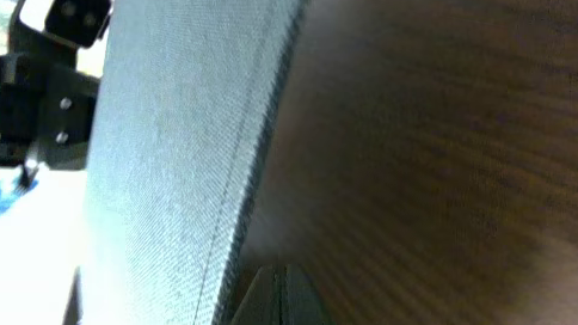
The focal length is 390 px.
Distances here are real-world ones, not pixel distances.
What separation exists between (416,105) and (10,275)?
1.072 meters

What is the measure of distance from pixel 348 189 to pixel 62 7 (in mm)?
218

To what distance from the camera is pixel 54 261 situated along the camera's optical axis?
0.935 m

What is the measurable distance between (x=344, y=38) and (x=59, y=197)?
35.90 inches

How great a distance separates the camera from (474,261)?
0.121m

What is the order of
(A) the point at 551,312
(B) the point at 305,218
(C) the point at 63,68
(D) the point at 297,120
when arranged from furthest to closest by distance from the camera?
(C) the point at 63,68, (D) the point at 297,120, (B) the point at 305,218, (A) the point at 551,312

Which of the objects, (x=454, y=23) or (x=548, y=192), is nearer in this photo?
(x=548, y=192)

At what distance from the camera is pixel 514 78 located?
121 millimetres

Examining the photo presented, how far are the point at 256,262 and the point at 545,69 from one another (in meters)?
0.164

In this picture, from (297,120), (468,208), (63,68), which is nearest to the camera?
(468,208)

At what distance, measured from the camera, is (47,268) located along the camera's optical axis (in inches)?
36.74

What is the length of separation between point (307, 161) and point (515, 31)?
0.106m

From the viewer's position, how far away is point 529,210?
0.364 ft

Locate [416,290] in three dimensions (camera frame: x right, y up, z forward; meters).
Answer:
(0.044, -0.044, 0.136)

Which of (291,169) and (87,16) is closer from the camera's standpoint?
(291,169)

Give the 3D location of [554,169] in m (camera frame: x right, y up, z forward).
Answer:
(0.072, -0.002, 0.108)

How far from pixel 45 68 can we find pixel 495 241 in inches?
9.99

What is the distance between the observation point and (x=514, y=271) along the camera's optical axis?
0.112 metres

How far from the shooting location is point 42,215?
2.903ft

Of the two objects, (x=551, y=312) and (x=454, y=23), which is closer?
(x=551, y=312)

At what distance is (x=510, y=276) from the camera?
0.368ft

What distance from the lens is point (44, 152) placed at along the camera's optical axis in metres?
0.233

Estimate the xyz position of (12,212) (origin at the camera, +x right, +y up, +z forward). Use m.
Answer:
(-0.626, -0.112, 0.850)
